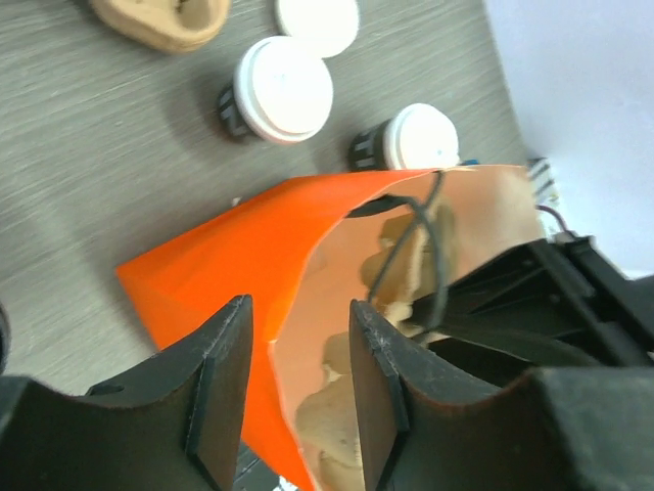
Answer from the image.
Prompt: Distance of the loose white lid at (318, 20) from the lens? (in millimetres)
Response: 489

Prompt: How far is the surface at (612, 244) located from the loose white lid at (318, 20)? (in millimetres)
Response: 637

Prompt: I need the actual distance from the surface at (53, 146) to the surface at (465, 85), not the on-screen one. (in millimetres)
Response: 555

Prompt: Please compute the straight-line distance between the surface at (442, 29) and the surface at (399, 388). (in millimetres)
Response: 670

